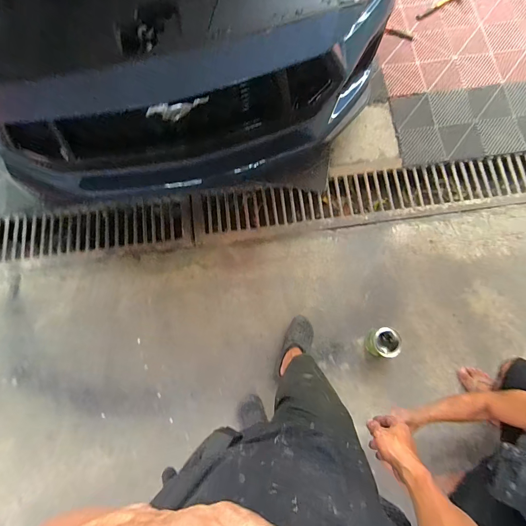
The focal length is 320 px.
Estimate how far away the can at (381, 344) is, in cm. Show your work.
Edges: (365, 342), (401, 342)
Physical size: about 14.4 cm
Size in pixels = 401 - 365 = 36 px
Depth = focal length * physical size / size in pixels = 320 * 14.4 / 36 = 128.0 cm
